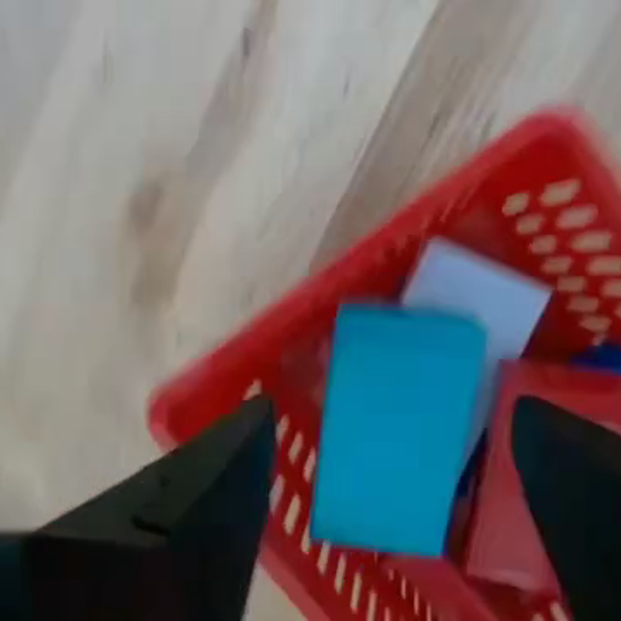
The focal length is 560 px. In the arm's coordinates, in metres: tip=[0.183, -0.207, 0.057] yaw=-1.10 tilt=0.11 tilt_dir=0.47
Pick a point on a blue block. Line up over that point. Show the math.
Blue block: pixel (397, 423)
Spot straight below the gripper: (385, 381)
Gap right in the image ≈ 0.003 m
Gap up in the image ≈ -0.010 m
Image right, in the arm's axes = (cos(yaw), sin(yaw)) = (cos(-1.10), sin(-1.10)) = (0.454, -0.891)
Image up, in the arm's axes = (-sin(yaw), cos(yaw)) = (0.891, 0.454)
Move = gap right × image right + gap up × image up = 0.003 × (0.454, -0.891) + (-0.010) × (0.891, 0.454) = (-0.008, -0.007) m
Target = tip + move = (0.183, -0.207) + (-0.008, -0.007) = (0.175, -0.214) m
Length of the move = √((-0.008)² + (-0.007)²) = 0.011 m
Lined up before the move (within 0.02 m)? 0.011 < 0.02, so yes
